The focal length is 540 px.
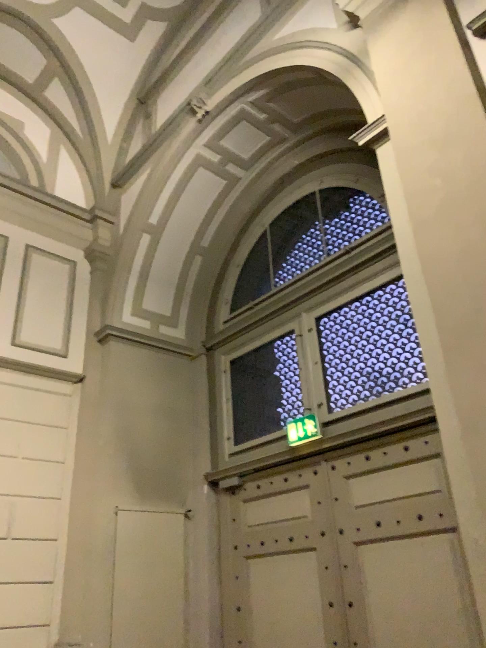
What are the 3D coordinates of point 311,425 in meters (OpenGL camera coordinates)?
(0.61, -0.95, -4.74)

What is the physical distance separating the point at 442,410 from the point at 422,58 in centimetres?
211

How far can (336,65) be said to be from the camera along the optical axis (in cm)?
416

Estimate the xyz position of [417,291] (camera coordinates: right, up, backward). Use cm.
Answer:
(97, 14, -297)

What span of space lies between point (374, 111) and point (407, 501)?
9.06 feet

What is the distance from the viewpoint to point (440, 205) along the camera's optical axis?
9.42ft

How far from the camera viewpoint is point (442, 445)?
2668mm

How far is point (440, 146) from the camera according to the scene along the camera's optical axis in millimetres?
2969

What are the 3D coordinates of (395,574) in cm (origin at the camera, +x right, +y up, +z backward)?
(110, -185, -389)

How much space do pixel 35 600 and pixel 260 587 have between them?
1987 mm

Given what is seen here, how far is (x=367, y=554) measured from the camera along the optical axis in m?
4.11

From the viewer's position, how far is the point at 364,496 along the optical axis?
4.28m

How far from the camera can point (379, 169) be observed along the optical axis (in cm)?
357

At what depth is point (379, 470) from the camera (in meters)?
4.23

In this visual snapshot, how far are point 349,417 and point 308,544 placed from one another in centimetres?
111

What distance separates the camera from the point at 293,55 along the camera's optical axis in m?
4.58
